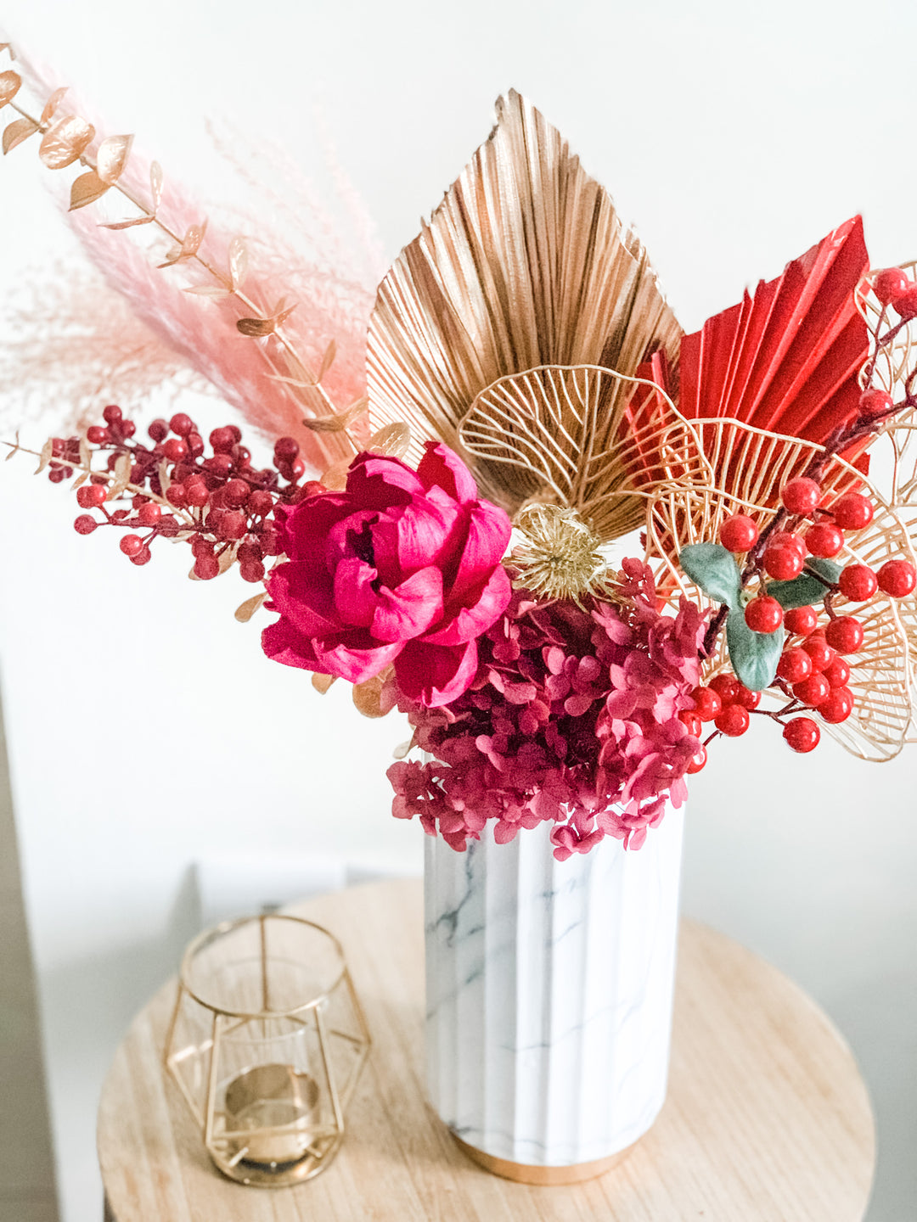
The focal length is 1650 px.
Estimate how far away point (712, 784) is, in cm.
106.9
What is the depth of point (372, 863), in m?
1.18
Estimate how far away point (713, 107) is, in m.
0.89
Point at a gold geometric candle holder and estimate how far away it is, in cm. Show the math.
Position in the image: (268, 1047)
Edge pixels: (263, 916), (272, 1186)
Span in pixels = √((272 − 263)² + (1186 − 916)²) = 270 px
Physical span ≈ 15.5 cm
Distance from the camera = focal length × physical span ÷ span in pixels = 1650 × 15.5 ÷ 270 = 94.7 cm
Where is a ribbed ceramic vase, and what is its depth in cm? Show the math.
Position in the image: (550, 996)
Edge pixels: (536, 1179), (547, 827)
Span in pixels = √((547 − 536)² + (1179 − 827)²) = 352 px
Physical span ≈ 16.8 cm
Distance from the camera = focal length × physical span ÷ span in pixels = 1650 × 16.8 ÷ 352 = 78.8 cm
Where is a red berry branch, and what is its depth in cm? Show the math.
Position in the image: (181, 489)
Edge pixels: (8, 443), (321, 486)
Span in pixels = √((321 − 8)² + (486 − 443)²) = 316 px
Physical span ≈ 13.5 cm
Distance from the camera = focal length × physical span ÷ span in pixels = 1650 × 13.5 ÷ 316 = 70.5 cm
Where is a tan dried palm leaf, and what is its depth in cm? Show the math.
Position in the image: (511, 290)
Edge pixels: (408, 455), (588, 176)
Span in pixels = √((588 − 408)² + (455 − 176)²) = 332 px
Physical span ≈ 13.8 cm
Distance from the camera = focal length × physical span ÷ span in pixels = 1650 × 13.8 ÷ 332 = 68.6 cm
